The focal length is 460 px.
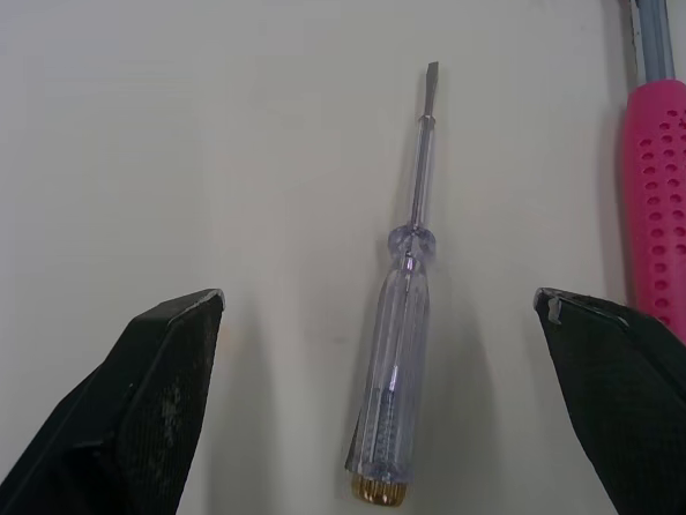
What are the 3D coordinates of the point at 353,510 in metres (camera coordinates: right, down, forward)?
(0.003, 0.058, 0.103)

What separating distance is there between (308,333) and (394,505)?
1.77 inches

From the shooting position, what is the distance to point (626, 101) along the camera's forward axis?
14.3 cm

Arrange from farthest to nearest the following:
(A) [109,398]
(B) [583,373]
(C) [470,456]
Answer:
(C) [470,456] > (B) [583,373] > (A) [109,398]

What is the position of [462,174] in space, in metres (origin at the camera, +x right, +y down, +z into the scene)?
(0.035, -0.024, 0.131)

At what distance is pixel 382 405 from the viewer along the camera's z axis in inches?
4.10

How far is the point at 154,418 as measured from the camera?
2.53 inches

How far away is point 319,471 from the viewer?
0.11 meters

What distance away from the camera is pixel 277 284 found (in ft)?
0.41

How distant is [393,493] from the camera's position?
0.324ft

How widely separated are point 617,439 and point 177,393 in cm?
7.1

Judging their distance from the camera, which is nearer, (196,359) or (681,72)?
(196,359)

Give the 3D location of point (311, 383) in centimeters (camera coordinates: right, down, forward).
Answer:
(-0.8, 3.2, 11.4)

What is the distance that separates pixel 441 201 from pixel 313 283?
0.04m

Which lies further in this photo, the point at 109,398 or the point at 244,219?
the point at 244,219

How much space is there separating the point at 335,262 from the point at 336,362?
2.7cm

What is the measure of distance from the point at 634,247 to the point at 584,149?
0.04 m

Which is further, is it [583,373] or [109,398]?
[583,373]

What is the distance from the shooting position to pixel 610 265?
12.4 cm

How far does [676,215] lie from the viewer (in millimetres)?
115

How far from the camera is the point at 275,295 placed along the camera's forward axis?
0.404 feet

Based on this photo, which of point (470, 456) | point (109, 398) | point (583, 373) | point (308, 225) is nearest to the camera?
point (109, 398)

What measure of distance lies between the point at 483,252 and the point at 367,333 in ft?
0.13
